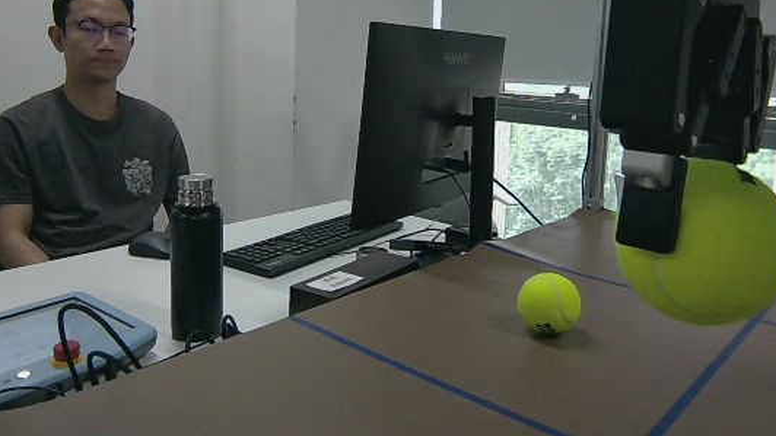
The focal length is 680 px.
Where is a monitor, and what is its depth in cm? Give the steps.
Position in the image: (431, 79)
Edges: (422, 210), (439, 30)
Apparent size = √((439 − 422)² + (210 − 30)²) = 181 px
True size ≈ 31.3 cm
Depth = focal length × true size / apparent size = 680 × 31.3 / 181 = 117.6 cm
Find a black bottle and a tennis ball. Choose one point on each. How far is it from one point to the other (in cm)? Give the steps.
Black bottle: at (197, 215), depth ≈ 91.6 cm
Tennis ball: at (730, 266), depth ≈ 25.6 cm
Offset in the image plane ≈ 39.5 cm
Depth offset = 91.6 − 25.6 = 66.0 cm
Straight-line distance = √(offset in the image plane² + depth offset²) = √(39.5² + 66.0²) = 76.9 cm
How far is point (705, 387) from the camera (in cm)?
64.6
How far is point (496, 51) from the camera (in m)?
1.359
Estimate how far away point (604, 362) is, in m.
0.690
